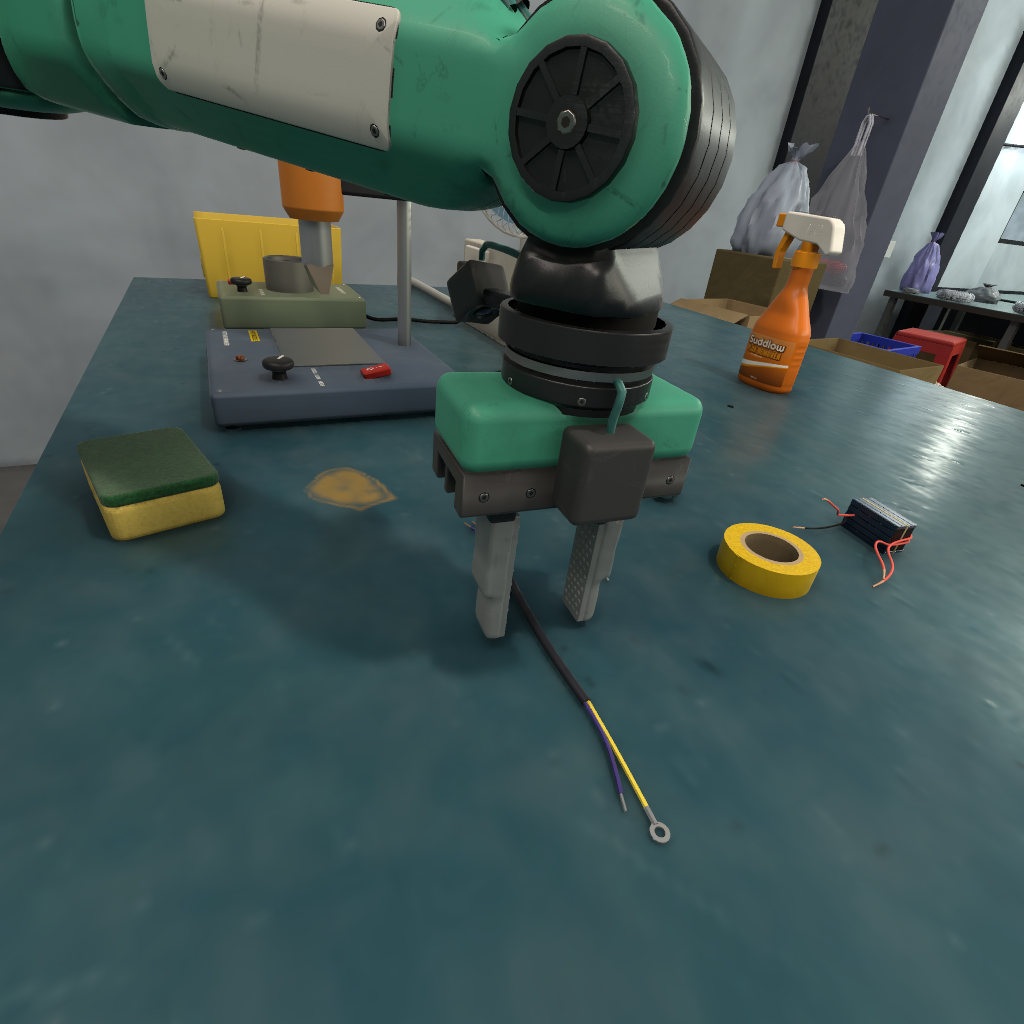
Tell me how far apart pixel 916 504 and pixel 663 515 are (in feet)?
0.848

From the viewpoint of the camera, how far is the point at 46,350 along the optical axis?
5.701 feet

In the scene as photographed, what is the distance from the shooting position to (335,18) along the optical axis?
18.2 centimetres

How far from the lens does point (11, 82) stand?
0.921 feet

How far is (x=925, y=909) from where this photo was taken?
19.4 centimetres

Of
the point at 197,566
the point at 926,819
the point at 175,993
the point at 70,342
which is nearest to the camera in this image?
the point at 175,993

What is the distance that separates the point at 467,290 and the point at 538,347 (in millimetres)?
99

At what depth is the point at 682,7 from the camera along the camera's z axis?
6.820ft

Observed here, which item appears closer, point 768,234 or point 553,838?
point 553,838

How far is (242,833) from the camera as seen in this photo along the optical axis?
19.3cm

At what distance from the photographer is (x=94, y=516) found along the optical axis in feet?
1.149

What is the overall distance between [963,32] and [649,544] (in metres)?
2.396

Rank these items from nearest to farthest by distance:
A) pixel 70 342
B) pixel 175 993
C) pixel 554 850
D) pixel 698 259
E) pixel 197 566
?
pixel 175 993, pixel 554 850, pixel 197 566, pixel 70 342, pixel 698 259

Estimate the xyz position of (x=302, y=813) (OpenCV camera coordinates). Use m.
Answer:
(-0.078, 0.113, 0.201)

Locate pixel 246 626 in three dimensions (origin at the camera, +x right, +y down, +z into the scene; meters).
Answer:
(-0.138, 0.060, 0.280)

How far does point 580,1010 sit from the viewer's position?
16.0 cm

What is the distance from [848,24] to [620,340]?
332.8 centimetres

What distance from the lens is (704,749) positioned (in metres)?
0.243

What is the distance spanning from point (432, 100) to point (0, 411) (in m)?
2.296

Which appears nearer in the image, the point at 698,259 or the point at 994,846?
the point at 994,846

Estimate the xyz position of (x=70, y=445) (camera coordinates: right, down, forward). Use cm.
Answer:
(-35.3, -5.3, 43.0)

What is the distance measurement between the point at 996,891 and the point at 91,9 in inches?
20.08

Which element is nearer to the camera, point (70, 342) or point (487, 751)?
point (487, 751)
